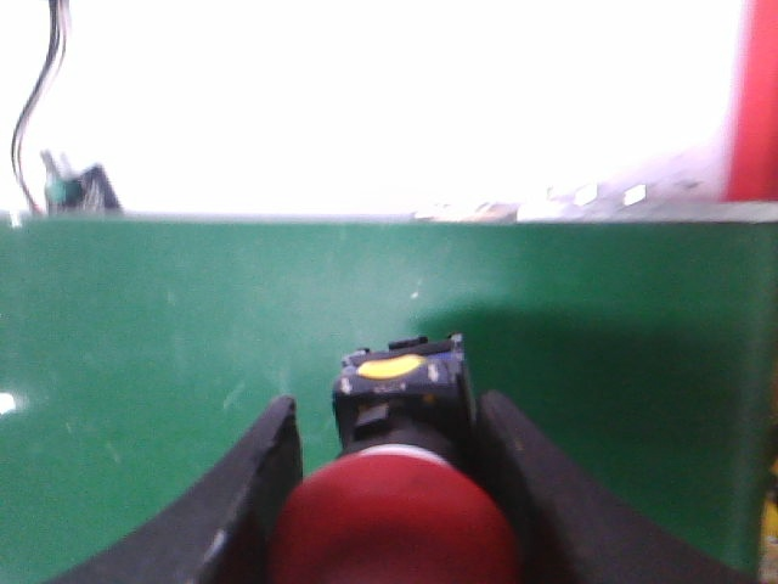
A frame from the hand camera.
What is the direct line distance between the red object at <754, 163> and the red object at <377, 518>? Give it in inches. around 7.4 inches
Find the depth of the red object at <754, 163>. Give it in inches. around 8.0 inches
